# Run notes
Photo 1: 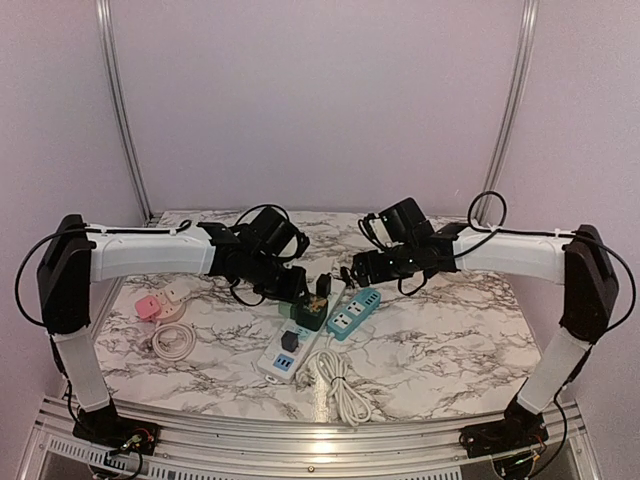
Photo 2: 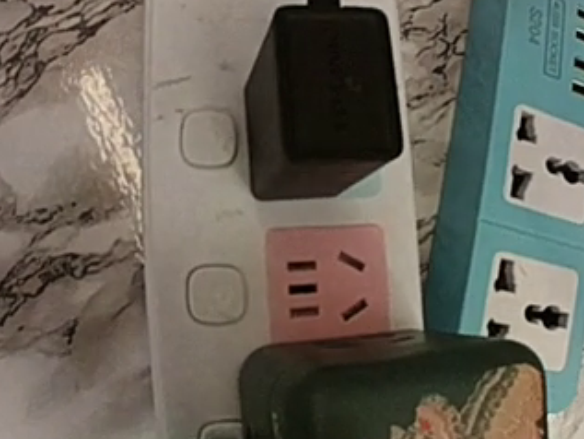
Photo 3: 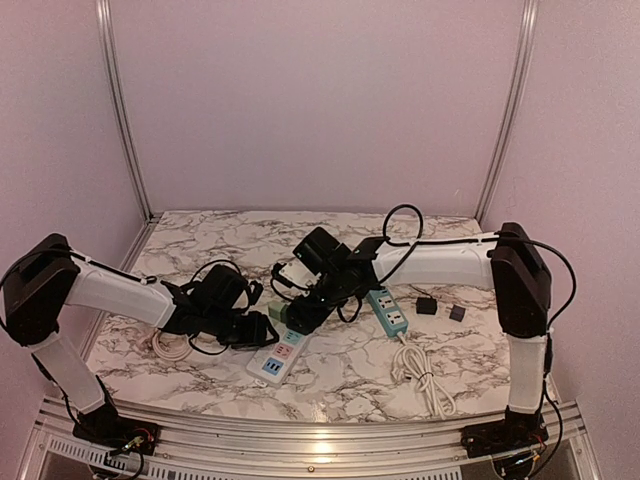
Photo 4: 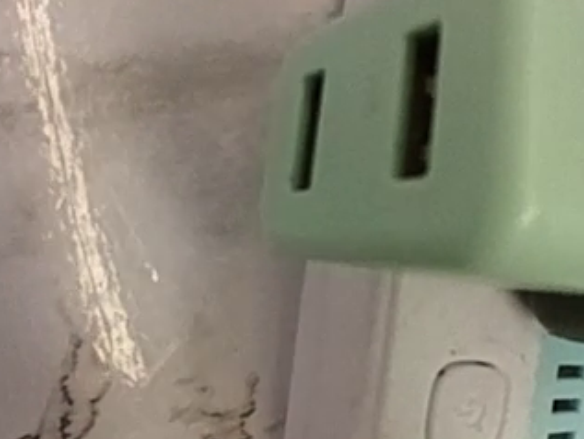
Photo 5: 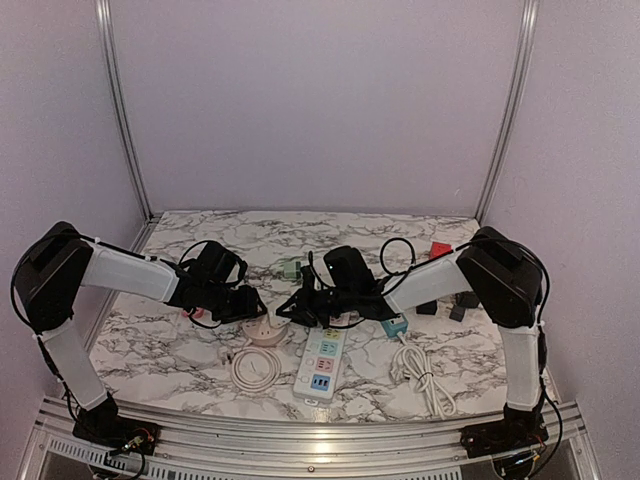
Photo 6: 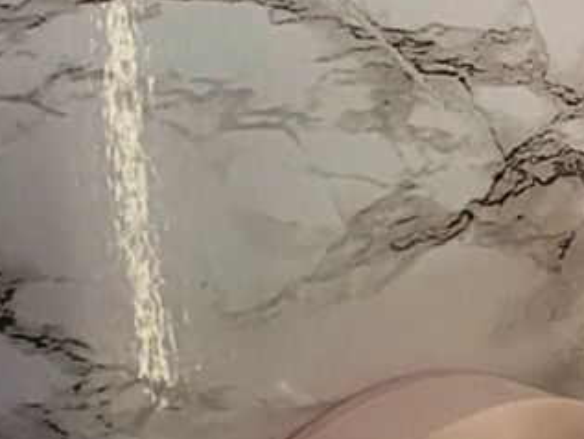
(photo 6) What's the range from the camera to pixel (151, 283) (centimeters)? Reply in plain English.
Looks like 10cm.
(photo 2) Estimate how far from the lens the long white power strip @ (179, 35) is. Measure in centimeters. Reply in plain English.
Approximately 17cm.
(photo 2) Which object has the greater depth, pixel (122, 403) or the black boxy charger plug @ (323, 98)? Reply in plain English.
Pixel (122, 403) is farther.
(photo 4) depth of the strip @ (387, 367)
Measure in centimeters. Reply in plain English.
I'd estimate 9cm.
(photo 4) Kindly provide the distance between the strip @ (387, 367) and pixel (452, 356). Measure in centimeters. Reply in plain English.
About 1cm, straight-line.
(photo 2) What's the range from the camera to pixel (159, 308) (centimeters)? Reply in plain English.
16cm, roughly.
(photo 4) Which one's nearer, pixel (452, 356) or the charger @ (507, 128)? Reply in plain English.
Pretty sure it's the charger @ (507, 128).
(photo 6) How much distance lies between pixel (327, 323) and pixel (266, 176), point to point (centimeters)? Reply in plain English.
About 3cm apart.
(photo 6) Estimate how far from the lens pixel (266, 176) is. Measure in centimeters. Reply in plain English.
Estimated at 11cm.
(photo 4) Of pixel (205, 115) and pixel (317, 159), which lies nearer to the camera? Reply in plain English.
Pixel (317, 159) is closer to the camera.
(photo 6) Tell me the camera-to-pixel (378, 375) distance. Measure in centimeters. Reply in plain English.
Its depth is about 12cm.
